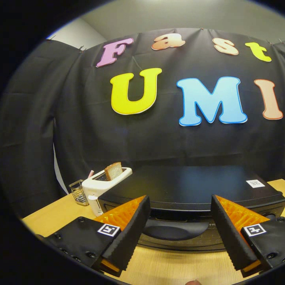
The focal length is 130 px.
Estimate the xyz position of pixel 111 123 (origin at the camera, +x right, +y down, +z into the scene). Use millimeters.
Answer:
(-177, -118, 712)

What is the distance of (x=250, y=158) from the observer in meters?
0.48

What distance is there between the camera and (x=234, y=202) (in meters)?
0.13

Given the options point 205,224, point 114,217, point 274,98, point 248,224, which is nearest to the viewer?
point 248,224

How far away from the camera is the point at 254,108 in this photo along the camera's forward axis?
46.9 cm

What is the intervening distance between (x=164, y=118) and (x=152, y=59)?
18.97 inches

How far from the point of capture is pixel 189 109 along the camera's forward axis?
23.02 inches

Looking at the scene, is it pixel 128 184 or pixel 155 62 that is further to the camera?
pixel 155 62

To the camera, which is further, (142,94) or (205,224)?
(142,94)

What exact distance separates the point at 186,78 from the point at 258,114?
460mm

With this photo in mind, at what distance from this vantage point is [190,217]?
0.14m

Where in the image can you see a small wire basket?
(78, 192)

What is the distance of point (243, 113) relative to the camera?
49.2 cm

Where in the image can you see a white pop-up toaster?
(103, 184)

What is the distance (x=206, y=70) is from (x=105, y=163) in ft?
2.71

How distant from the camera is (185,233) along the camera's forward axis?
0.356ft

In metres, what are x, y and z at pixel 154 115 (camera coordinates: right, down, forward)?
(0.055, -0.156, 0.640)

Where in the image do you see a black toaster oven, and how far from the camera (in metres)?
(196,188), 0.200 metres

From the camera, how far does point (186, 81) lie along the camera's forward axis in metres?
0.59

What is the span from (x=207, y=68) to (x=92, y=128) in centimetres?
77.3
